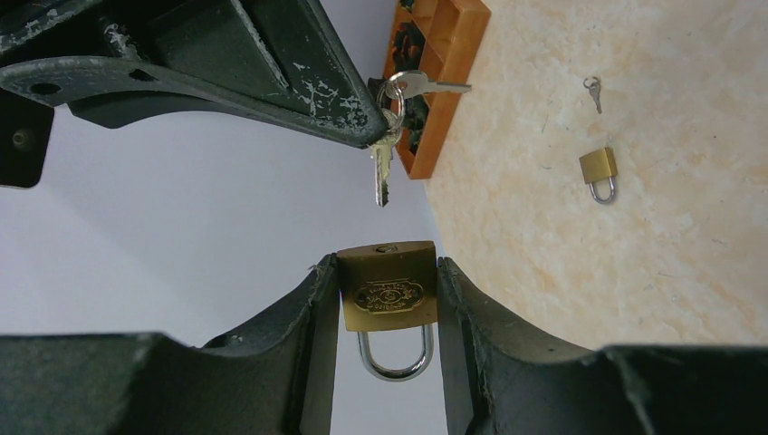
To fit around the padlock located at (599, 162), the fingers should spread 3.4 centimeters.
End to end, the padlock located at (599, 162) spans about 5.8 centimeters.
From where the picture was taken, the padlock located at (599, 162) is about 41.1 centimeters away.
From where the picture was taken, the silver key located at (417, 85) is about 14.2 centimeters away.
